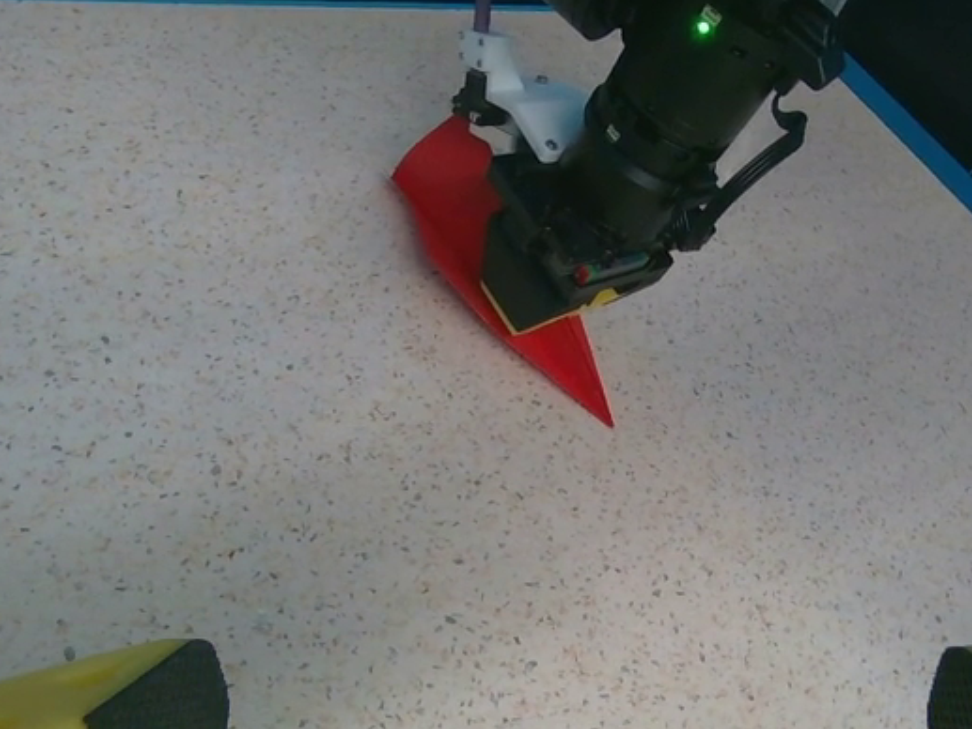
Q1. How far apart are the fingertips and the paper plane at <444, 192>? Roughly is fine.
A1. 14 in

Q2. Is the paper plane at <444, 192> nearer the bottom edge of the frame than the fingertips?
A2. no

